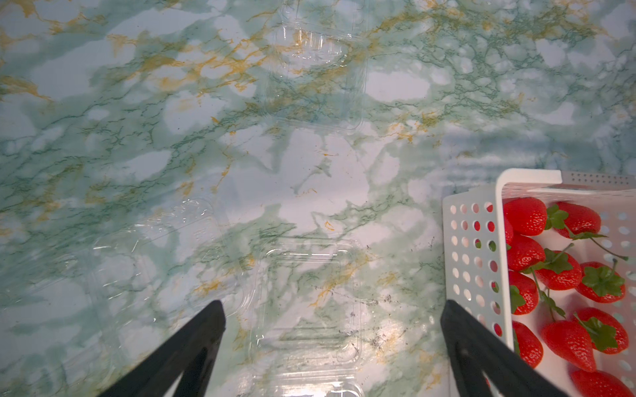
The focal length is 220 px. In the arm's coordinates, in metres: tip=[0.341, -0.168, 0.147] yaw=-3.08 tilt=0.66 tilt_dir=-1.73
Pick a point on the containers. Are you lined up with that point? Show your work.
Containers: pixel (305, 275)
Spot straight below the gripper: (306, 264)
Gap right in the image ≈ 0.000 m
Gap up in the image ≈ -0.010 m
Image right, in the arm's axes = (cos(yaw), sin(yaw)) = (cos(-3.08), sin(-3.08)) = (-0.998, -0.062)
Image up, in the arm's axes = (-sin(yaw), cos(yaw)) = (0.062, -0.998)
Move = gap right × image right + gap up × image up = 0.000 × (-0.998, -0.062) + (-0.010) × (0.062, -0.998) = (-0.001, 0.010) m
New position = tip + move = (0.341, -0.168) + (-0.001, 0.010) = (0.340, -0.158) m
Distance to move = √((-0.001)² + 0.010²) = 0.010 m
Lined up (within 0.02 m)? 0.010 < 0.02, so yes
